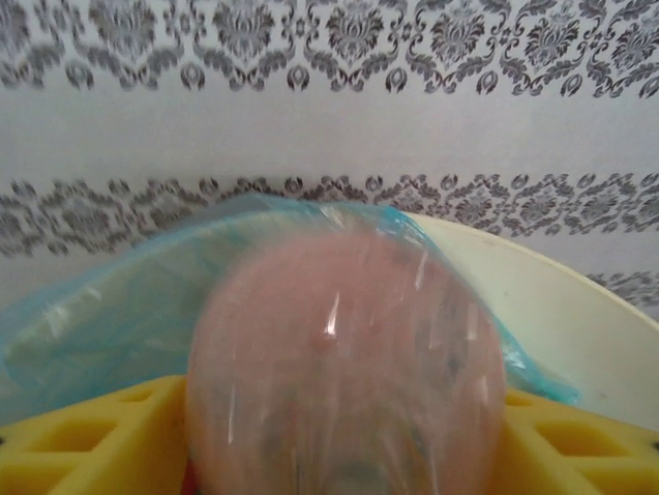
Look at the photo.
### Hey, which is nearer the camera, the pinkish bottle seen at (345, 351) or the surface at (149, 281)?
The pinkish bottle seen at (345, 351).

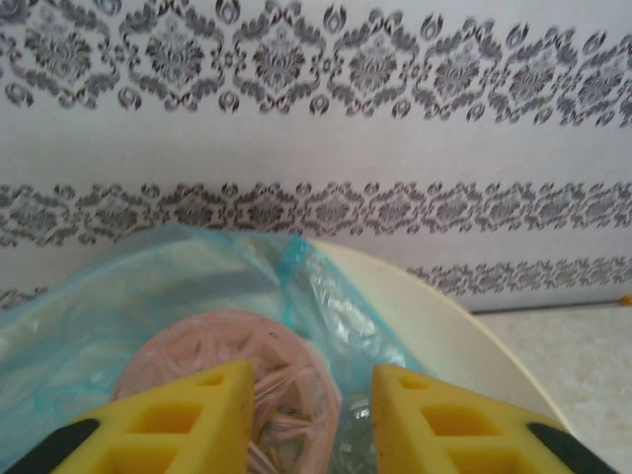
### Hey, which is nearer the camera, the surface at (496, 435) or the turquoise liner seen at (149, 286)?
The surface at (496, 435).

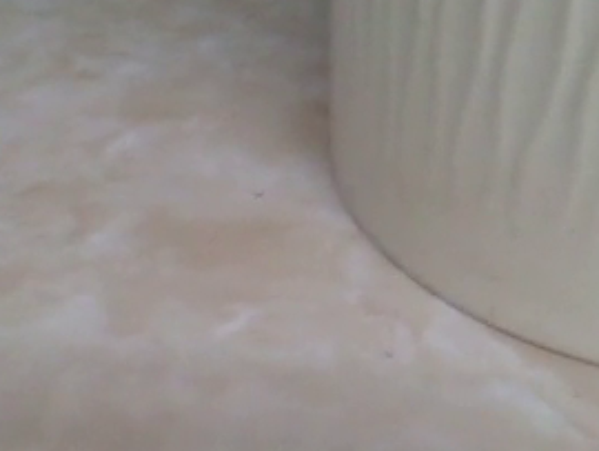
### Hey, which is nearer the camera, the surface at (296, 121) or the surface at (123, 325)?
The surface at (123, 325).

